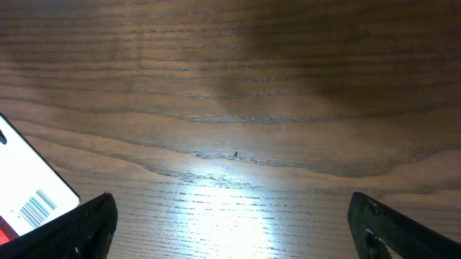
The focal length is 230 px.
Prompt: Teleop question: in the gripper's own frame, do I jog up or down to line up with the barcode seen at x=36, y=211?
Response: down

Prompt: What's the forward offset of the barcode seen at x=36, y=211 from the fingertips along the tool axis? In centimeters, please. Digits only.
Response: 8.1

